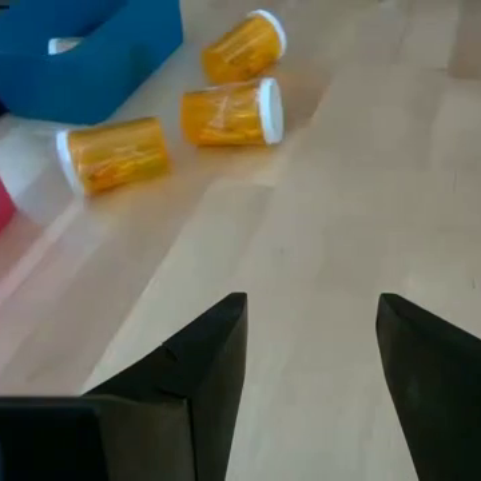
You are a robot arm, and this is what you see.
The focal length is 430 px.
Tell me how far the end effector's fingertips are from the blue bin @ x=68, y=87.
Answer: Around 33 centimeters, I'd say.
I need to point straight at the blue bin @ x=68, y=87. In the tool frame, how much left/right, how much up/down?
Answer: It's 18 centimeters to the left and 6 centimeters up in the gripper's frame.
